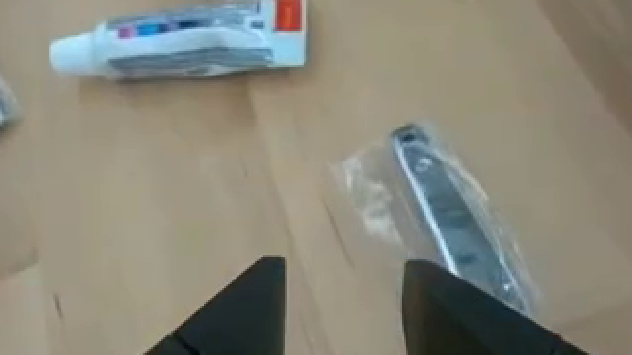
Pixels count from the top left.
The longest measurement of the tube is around four inches.
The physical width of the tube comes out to one inch.
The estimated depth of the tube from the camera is nine inches.
